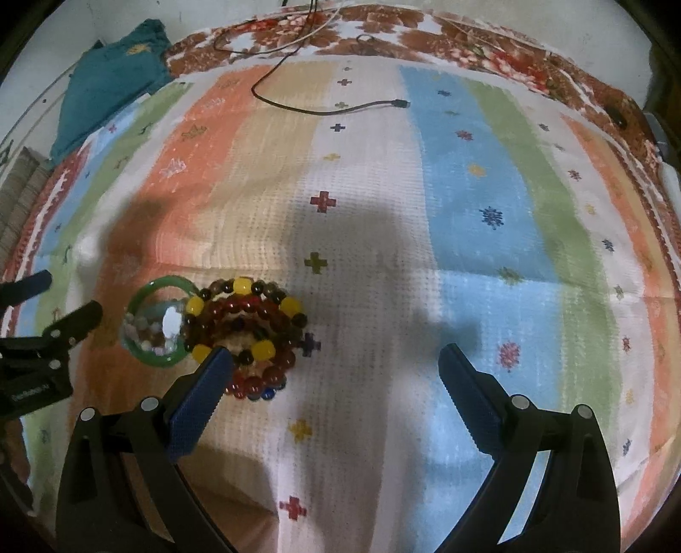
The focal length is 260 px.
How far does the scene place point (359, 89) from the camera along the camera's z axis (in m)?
0.281

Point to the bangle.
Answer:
(143, 294)

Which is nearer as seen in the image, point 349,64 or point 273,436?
point 273,436

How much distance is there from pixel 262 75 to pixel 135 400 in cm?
46.1

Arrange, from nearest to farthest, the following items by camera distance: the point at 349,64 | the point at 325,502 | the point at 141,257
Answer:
the point at 325,502, the point at 141,257, the point at 349,64

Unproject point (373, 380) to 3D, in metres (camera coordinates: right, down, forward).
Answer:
(0.021, 0.062, 0.150)

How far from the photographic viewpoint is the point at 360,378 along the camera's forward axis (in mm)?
151

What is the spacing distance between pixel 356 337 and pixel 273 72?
425 mm

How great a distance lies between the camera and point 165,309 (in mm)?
175

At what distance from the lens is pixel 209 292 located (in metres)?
0.170

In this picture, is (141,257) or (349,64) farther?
(349,64)

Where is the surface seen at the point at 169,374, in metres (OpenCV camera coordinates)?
(-0.127, 0.072, 0.156)

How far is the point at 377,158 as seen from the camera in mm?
223

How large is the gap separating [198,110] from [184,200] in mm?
196

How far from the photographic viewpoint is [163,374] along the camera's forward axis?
155 mm

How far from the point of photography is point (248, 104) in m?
0.278

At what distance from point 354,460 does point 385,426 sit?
1.14 inches

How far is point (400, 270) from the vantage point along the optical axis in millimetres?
170
